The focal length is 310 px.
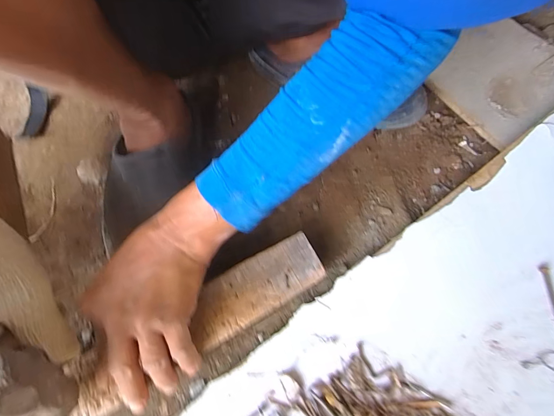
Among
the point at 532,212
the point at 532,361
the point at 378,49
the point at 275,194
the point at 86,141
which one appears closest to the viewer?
the point at 378,49

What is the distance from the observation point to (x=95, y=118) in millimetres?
454

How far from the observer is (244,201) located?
24.9cm

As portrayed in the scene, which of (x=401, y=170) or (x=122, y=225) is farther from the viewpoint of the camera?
(x=401, y=170)

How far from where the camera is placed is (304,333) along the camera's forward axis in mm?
322

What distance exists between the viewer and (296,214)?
382 mm

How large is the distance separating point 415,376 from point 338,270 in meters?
0.126

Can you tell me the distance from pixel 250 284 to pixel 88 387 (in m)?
0.169

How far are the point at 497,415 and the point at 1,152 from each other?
0.541 m

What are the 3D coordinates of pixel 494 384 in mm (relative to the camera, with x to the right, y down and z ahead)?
(209, 169, 288)

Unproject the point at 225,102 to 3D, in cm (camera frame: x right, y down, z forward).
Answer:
(-7.7, -15.9, 47.3)

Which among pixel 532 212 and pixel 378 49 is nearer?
pixel 378 49

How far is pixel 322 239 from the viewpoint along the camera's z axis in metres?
0.367

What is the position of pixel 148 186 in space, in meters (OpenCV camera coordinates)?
(-0.137, -0.023, 0.341)

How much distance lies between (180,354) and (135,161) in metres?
0.194

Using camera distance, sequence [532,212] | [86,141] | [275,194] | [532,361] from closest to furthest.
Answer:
[275,194], [532,361], [532,212], [86,141]

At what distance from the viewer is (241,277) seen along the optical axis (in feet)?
1.041

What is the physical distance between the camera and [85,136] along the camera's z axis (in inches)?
17.35

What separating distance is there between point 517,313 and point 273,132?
0.307 m

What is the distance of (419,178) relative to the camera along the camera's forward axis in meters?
0.402

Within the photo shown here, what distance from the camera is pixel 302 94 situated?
0.737ft

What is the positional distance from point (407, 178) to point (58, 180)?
44.4cm

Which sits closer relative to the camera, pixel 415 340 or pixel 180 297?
pixel 180 297
